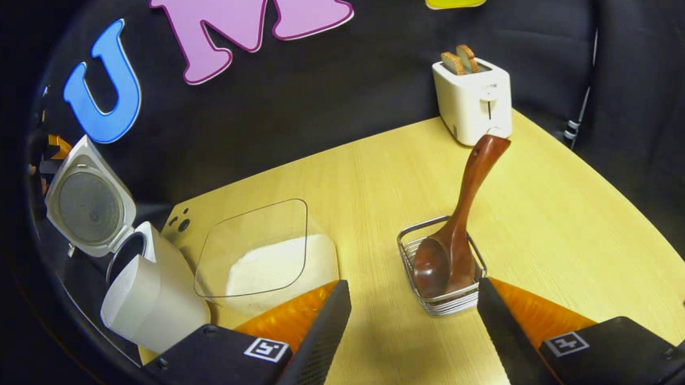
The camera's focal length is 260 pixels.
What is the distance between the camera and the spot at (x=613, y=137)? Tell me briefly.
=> Roughly 38.9 cm from the viewpoint.
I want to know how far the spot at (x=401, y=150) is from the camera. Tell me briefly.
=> Estimated at 56.4 cm.
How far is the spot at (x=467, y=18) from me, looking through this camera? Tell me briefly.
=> That's 40.1 cm.
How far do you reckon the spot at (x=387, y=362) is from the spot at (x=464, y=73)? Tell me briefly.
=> It comes to 59.4 cm.
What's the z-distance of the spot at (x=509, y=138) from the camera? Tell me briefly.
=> Roughly 46.0 cm from the viewpoint.
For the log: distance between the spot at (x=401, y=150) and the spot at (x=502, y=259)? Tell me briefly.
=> 35.5 cm or so.
